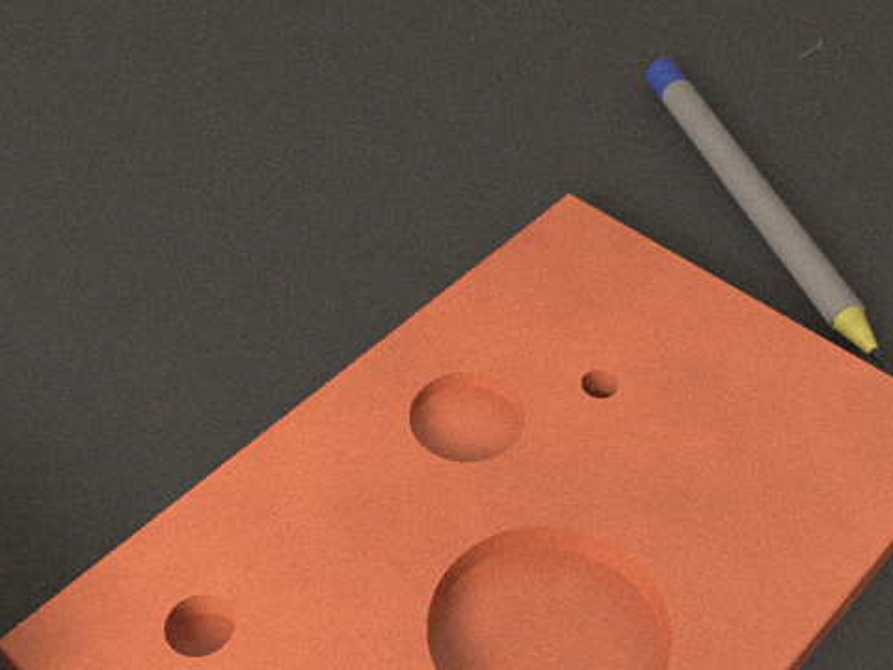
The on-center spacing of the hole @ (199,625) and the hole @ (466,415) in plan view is 7.2 centimeters.
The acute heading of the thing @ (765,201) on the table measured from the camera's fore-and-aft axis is 19°.
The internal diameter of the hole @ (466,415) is 2.5 centimeters.
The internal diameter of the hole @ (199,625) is 1.3 centimeters.
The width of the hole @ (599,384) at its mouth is 0.8 centimeters.
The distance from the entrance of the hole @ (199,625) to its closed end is 0.7 centimeters.
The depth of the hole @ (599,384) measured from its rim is 0.7 centimeters.
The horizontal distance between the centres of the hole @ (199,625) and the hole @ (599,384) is 9.9 centimeters.
